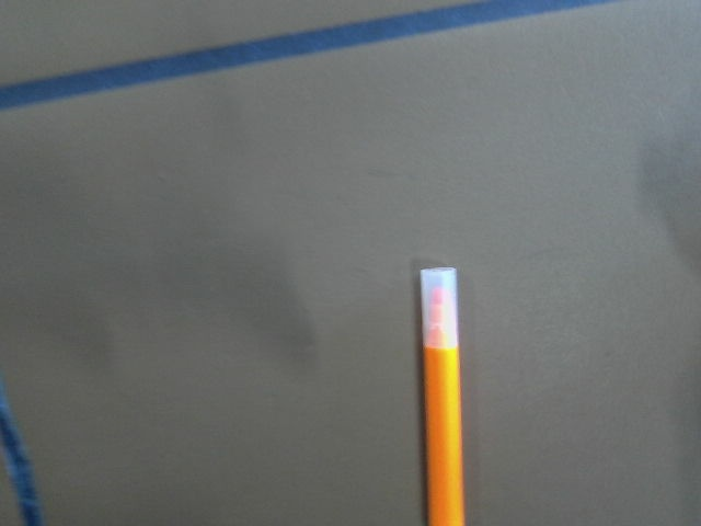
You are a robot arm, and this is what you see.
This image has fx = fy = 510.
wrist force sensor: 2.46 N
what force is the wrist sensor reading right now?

2.46 N

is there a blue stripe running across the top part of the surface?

yes, there is

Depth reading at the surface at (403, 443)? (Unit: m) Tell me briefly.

Roughly 0.252 meters from the viewpoint.

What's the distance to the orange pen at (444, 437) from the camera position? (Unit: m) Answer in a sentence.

The camera is 0.251 meters from the orange pen at (444, 437).

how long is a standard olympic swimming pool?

50 meters

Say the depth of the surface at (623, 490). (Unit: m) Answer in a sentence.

Its depth is about 0.264 meters.

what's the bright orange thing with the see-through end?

it looks like a pen or marker with a clear cap.

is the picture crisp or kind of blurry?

kind of blurry

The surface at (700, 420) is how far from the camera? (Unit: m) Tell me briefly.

Approximately 0.264 meters.

